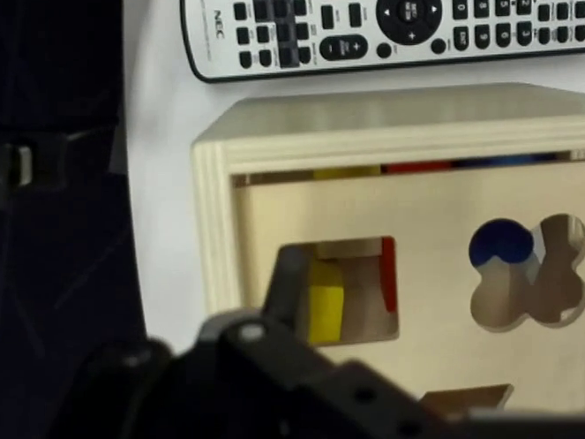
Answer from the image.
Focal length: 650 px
the depth at pixel (x=29, y=393), in cm?
Answer:
~111 centimeters.
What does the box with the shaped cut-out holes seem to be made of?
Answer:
It seems to be made of light-coloured wood.
I'd like the distance from the camera to pixel (x=283, y=292). I need it in cm.
Answer:
~13 centimeters.
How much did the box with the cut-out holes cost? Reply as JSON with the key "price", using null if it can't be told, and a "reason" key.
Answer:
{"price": null, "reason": "The photo does not show what the box cost."}
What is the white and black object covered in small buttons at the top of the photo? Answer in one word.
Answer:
Remote
Tell me the distance between the camera and the remote seen at (x=408, y=7). I need it in cm.
Answer:
~28 centimeters.
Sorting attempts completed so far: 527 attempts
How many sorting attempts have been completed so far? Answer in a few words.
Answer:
527 attempts
